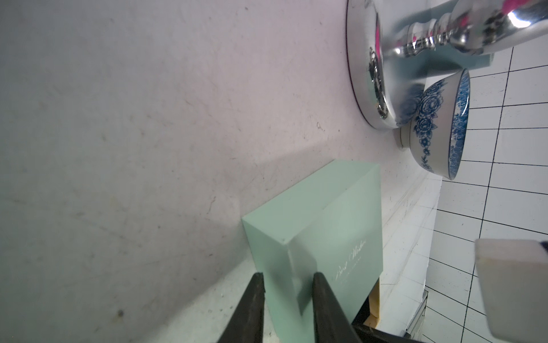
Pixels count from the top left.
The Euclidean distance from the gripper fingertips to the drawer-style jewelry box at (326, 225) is 3.5 centimetres.
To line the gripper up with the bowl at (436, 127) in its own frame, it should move 16.6 centimetres to the right and 3.5 centimetres up.
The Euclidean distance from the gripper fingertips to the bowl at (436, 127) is 21.7 centimetres.
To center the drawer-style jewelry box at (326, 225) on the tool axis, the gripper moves 2.4 centimetres to the right and 2.3 centimetres up.
